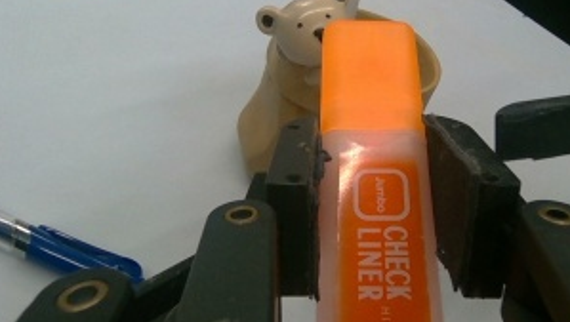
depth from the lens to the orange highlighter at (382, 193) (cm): 8.2
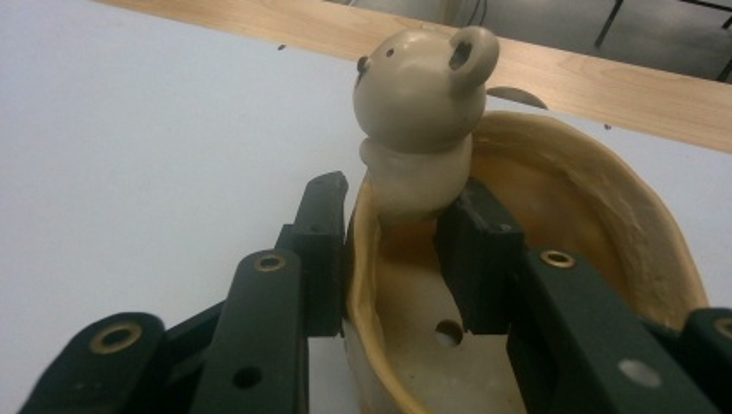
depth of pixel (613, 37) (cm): 143.2
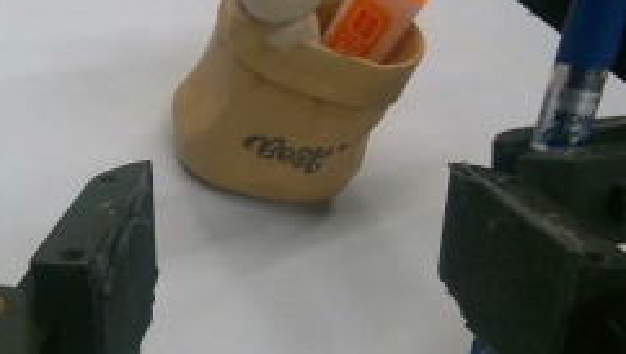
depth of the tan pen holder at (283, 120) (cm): 20.6
